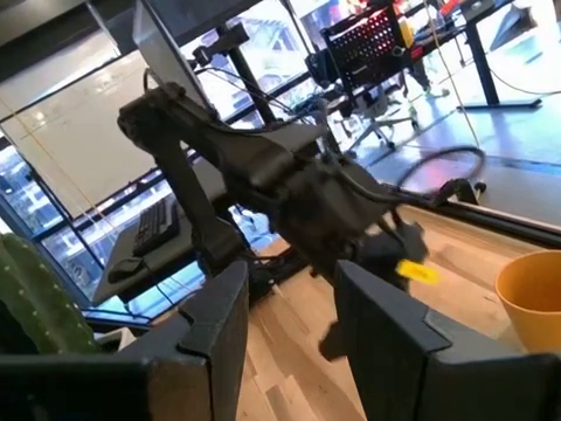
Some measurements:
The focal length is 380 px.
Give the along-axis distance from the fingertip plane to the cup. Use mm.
201 millimeters.
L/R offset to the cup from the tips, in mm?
Right: 256 millimeters.
